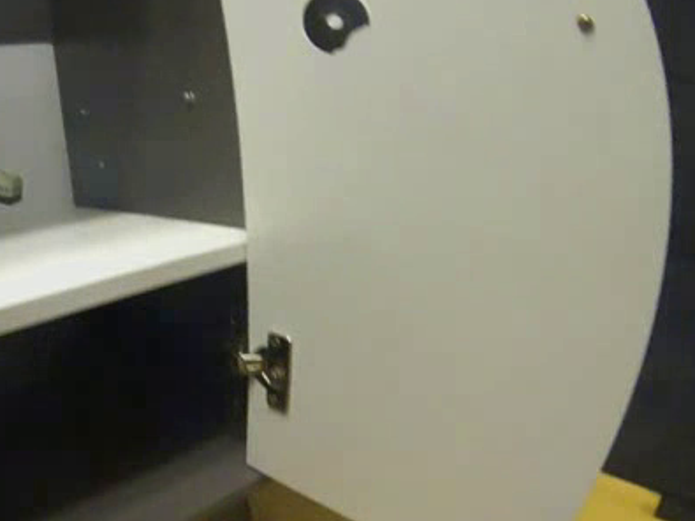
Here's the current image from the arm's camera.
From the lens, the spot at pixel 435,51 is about two hundred fifty-six millimetres away.
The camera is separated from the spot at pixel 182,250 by three hundred seven millimetres.
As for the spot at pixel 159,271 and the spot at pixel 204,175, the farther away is the spot at pixel 204,175.
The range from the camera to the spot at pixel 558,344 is two hundred forty-six millimetres.
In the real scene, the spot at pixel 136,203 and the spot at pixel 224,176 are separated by one hundred twenty-one millimetres, point to point.
